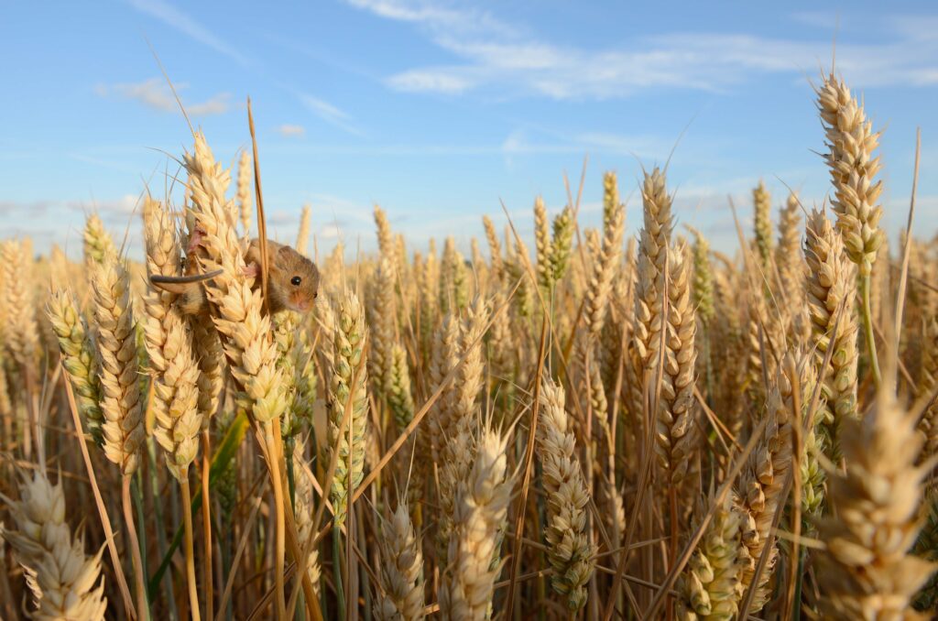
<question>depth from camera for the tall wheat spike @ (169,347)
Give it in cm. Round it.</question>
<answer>Approximately 22cm.</answer>
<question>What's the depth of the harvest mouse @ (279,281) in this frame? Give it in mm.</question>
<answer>Approximately 259mm.</answer>
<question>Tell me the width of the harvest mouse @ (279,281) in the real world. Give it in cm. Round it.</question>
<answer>Approximately 3cm.</answer>
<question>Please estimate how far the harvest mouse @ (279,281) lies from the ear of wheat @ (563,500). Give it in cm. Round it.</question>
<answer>Approximately 13cm.</answer>
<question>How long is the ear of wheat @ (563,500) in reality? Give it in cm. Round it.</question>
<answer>Approximately 8cm.</answer>
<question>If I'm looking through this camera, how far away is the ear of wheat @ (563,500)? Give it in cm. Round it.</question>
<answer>Approximately 25cm.</answer>
